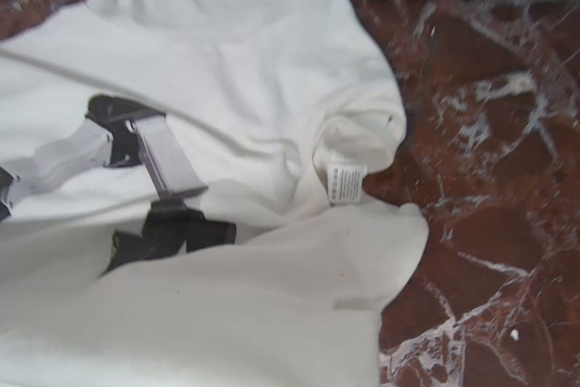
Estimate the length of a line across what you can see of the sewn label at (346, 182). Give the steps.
True size ≈ 2.9 cm
Edges: (346, 164), (346, 203)
Size in the image = 203 − 164 = 39 px
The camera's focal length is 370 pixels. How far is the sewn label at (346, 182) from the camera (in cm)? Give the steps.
Depth = focal length × true size / size in the image = 370 × 2.9 / 39 = 27.5 cm
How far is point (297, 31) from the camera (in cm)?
32.0
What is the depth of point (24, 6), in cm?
34.8
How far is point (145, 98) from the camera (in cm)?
32.5
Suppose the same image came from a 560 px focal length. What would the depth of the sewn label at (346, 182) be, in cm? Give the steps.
Depth = focal length × true size / size in the image = 560 × 2.9 / 39 = 41.6 cm
